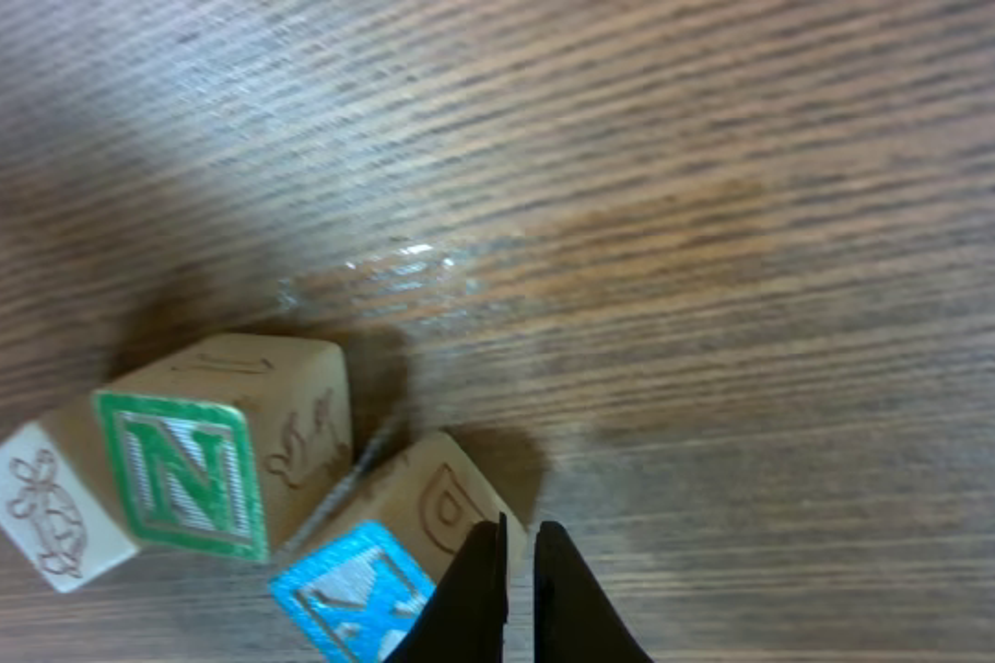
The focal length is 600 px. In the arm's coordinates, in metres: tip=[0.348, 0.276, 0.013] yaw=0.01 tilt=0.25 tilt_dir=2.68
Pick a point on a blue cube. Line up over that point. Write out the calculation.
Blue cube: pixel (358, 593)
Spot straight below the gripper: (546, 470)
Error right in the picture ≈ -0.026 m
Error up in the picture ≈ -0.010 m
Picture right, in the arm's axes = (cos(yaw), sin(yaw)) = (cos(0.01), sin(0.01)) = (1.000, 0.010)
Picture up, in the arm's axes = (-sin(yaw), cos(yaw)) = (-0.010, 1.000)
Move = error right × picture right + error up × picture up = -0.026 × (1.000, 0.010) + (-0.010) × (-0.010, 1.000) = (-0.026, -0.010) m
Target = tip + move = (0.348, 0.276) + (-0.026, -0.010) = (0.322, 0.266) m
Length of the move = √((-0.026)² + (-0.010)²) = 0.028 m
Lined up already (within 0.02 m)? 0.028 ≥ 0.02, so no
